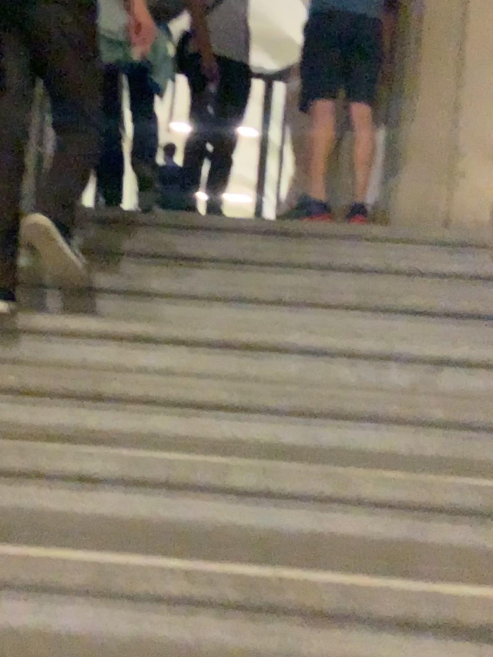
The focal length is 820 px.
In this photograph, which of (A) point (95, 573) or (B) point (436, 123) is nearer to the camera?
(A) point (95, 573)

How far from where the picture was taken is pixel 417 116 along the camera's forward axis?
401 centimetres

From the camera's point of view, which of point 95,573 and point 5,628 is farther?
point 95,573

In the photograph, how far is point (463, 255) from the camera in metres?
3.48

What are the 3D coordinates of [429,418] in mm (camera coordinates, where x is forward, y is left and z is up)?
(2407, -526, -261)

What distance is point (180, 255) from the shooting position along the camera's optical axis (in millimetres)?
3345

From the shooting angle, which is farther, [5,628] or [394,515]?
[394,515]

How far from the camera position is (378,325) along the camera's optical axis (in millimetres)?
2851

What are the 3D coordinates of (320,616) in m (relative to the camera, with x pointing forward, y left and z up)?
(1.56, -0.14, -0.54)

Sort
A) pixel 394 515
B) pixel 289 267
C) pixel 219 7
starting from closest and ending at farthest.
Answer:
1. pixel 394 515
2. pixel 289 267
3. pixel 219 7

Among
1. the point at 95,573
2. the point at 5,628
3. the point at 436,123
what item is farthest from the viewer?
the point at 436,123

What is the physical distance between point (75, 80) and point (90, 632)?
5.25 feet

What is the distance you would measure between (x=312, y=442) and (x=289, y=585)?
2.02 ft

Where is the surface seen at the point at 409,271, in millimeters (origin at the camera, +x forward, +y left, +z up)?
(3288, -644, 227)

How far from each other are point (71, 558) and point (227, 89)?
310cm

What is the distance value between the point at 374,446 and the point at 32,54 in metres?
1.52

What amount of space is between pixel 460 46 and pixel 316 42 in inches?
24.9

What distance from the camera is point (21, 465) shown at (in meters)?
2.00

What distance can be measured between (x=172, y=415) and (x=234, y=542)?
51 cm

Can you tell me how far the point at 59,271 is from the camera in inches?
93.7

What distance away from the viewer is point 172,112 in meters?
3.83

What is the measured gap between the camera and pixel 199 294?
3012 mm

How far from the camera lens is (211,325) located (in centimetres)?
278
